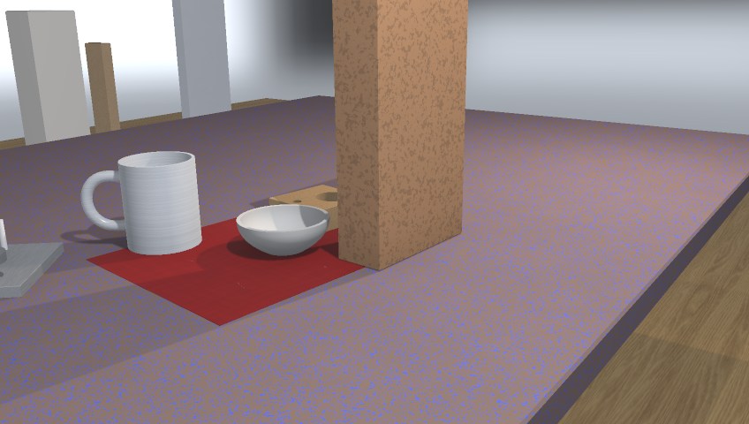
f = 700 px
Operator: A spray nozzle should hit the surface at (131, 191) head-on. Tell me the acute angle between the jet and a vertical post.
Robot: 90 degrees
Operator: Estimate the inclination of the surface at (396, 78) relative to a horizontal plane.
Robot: 90 degrees
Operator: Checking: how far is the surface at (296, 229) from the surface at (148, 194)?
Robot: 5 inches
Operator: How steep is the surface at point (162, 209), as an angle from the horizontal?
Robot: 90 degrees
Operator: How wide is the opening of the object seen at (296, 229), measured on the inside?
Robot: 3 inches
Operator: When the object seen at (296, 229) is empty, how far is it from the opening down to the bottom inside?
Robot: 1 inch
